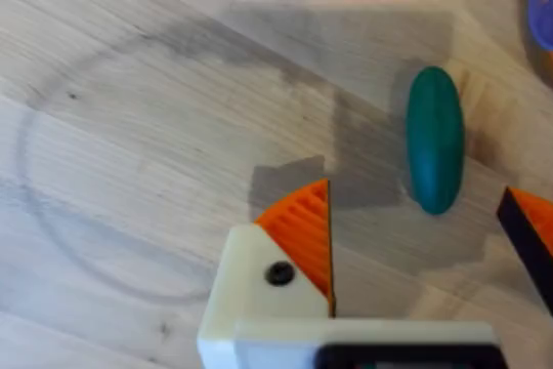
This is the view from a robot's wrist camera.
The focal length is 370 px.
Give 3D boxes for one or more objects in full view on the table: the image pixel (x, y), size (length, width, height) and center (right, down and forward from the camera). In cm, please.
- green oval object: [435, 130], [8.4, 2.9, 3.0], [9.1, -2.5, 21.5] cm

